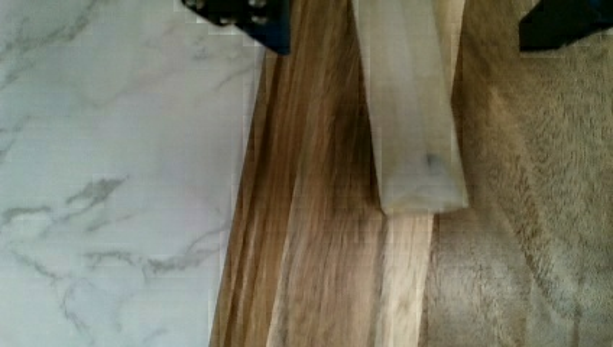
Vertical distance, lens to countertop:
21.8 centimetres
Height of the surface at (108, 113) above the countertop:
0.0 centimetres
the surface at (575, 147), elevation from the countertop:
1.6 centimetres
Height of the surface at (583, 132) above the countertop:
1.6 centimetres
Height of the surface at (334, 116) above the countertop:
1.6 centimetres
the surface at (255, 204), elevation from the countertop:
1.6 centimetres
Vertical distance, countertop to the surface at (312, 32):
1.6 centimetres
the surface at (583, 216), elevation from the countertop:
1.5 centimetres
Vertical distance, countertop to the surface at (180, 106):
0.0 centimetres
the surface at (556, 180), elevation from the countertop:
1.6 centimetres
